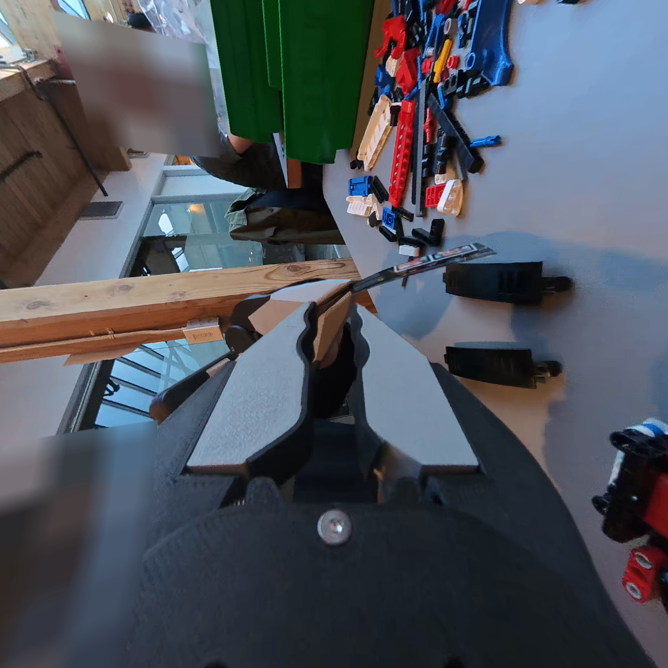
How far back from the lens is point (216, 235)? Measure in centimeters. Just the number.
402.5
how far away is point (398, 57) from the camera in this shot
Measure in centimeters. Just the number.
24.4
how much further is point (333, 189) than point (508, 484) from the cam
Measure in centimeters. Just the number.
50.9
Out of point (652, 395) and point (498, 597), which one is the farther away?
point (652, 395)
